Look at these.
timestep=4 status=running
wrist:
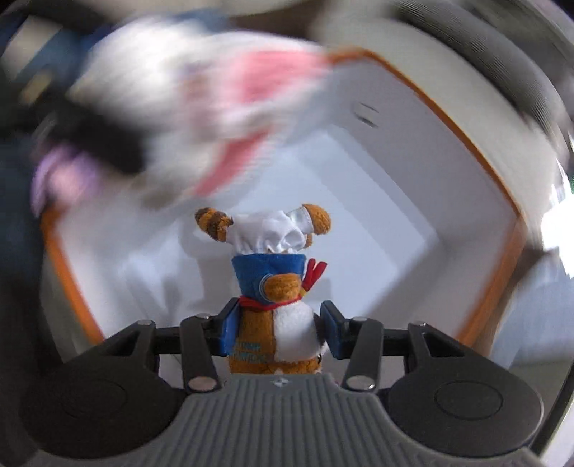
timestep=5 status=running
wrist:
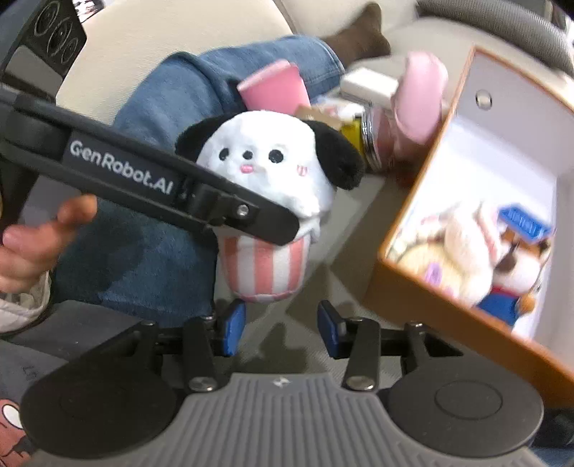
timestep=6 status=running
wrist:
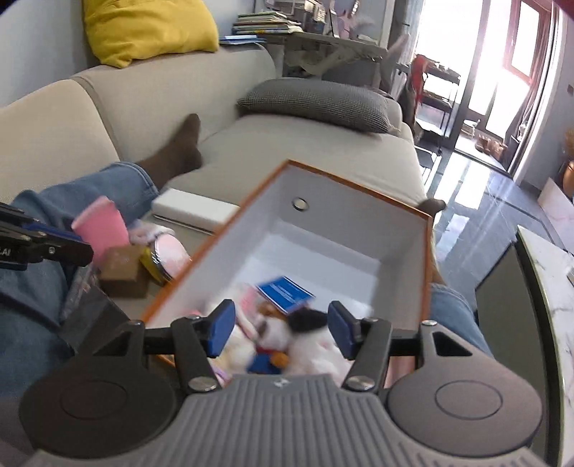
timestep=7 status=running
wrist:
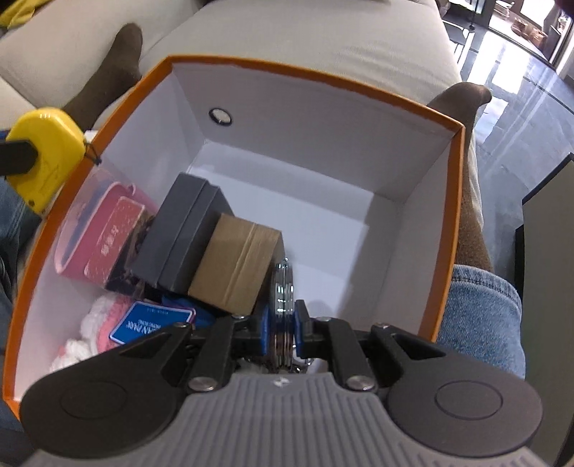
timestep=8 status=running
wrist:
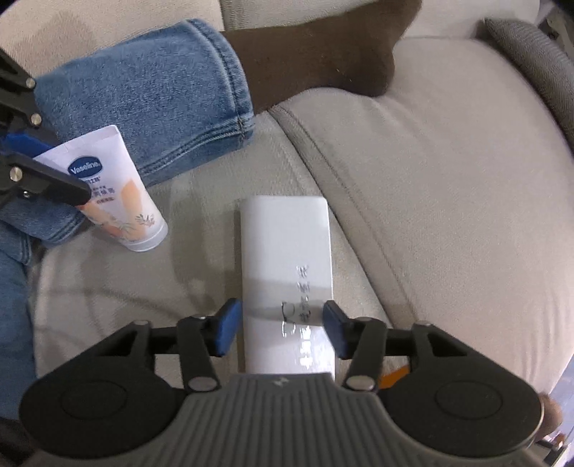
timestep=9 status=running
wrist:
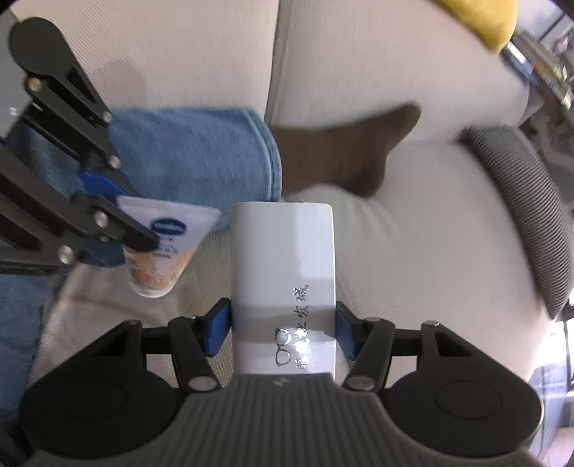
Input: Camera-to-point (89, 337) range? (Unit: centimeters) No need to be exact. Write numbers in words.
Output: twenty-two centimetres
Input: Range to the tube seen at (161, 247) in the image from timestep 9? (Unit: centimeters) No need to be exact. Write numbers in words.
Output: seventeen centimetres
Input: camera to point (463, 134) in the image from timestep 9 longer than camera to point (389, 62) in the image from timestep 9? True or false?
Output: true
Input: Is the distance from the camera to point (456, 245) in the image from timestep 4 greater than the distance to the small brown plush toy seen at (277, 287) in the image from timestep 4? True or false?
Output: true
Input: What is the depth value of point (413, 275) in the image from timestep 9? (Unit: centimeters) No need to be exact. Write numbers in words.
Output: thirty-five centimetres
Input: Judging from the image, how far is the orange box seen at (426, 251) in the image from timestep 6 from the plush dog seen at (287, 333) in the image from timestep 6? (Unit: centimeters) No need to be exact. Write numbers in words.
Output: eighteen centimetres
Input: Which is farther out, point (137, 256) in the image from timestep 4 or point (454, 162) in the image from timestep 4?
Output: point (137, 256) in the image from timestep 4
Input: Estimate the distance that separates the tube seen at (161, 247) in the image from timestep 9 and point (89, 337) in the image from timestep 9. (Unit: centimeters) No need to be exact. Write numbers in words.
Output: seventeen centimetres
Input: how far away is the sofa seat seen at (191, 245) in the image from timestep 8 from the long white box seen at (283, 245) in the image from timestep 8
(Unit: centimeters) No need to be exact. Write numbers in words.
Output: nine centimetres
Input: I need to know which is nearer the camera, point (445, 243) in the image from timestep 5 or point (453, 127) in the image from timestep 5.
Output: point (445, 243) in the image from timestep 5
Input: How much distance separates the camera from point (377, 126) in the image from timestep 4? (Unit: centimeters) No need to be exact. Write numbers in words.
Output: twenty-three centimetres
